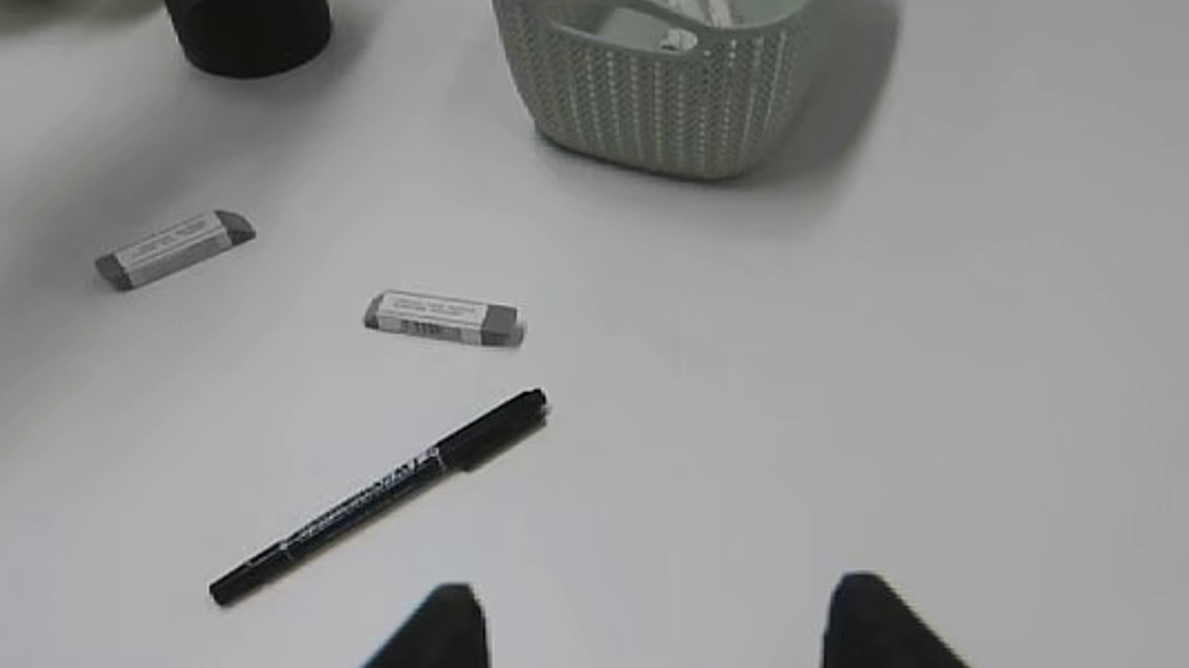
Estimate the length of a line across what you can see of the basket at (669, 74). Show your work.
Real span ≈ 14.0 cm
Edge pixels: (506, 61), (820, 61)
Apparent span = 820 − 506 = 314 px
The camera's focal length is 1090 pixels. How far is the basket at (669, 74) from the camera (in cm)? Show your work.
Depth = focal length × real span ÷ apparent span = 1090 × 14.0 ÷ 314 = 48.6 cm
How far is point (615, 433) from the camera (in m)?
0.421
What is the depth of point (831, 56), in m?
0.575
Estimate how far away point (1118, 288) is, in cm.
47.2
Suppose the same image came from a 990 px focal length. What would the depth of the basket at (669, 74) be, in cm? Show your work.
Depth = focal length × real span ÷ apparent span = 990 × 14.0 ÷ 314 = 44.1 cm
